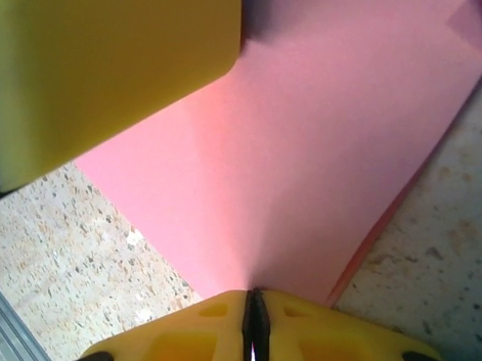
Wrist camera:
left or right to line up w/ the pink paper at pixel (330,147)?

Right.

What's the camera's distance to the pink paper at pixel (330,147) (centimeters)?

6.9 centimeters.

